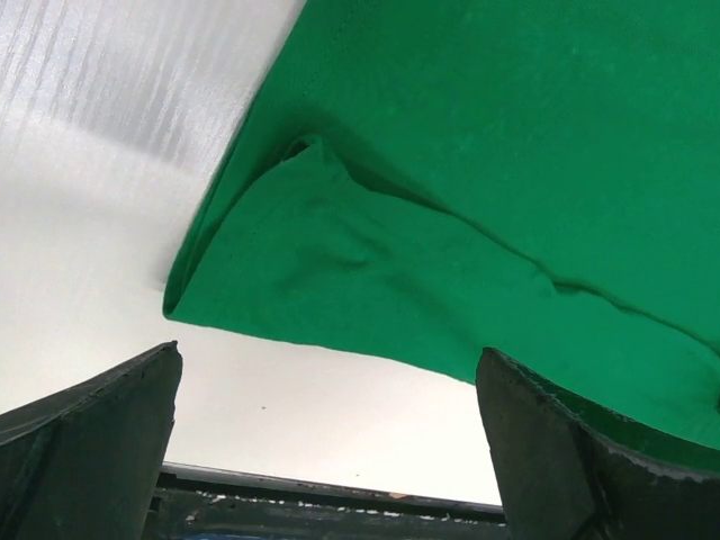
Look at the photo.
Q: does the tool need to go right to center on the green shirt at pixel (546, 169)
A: yes
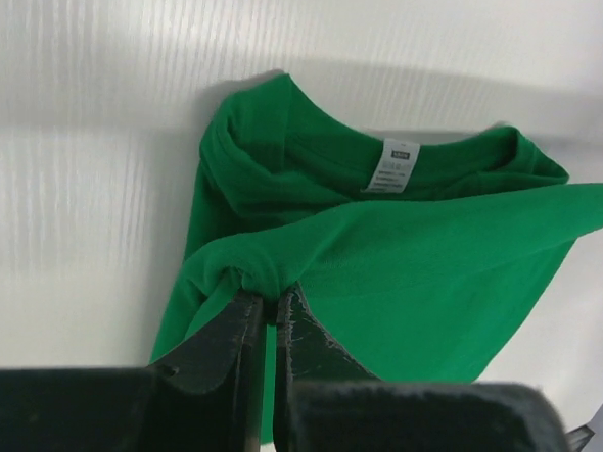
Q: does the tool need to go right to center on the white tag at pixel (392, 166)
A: yes
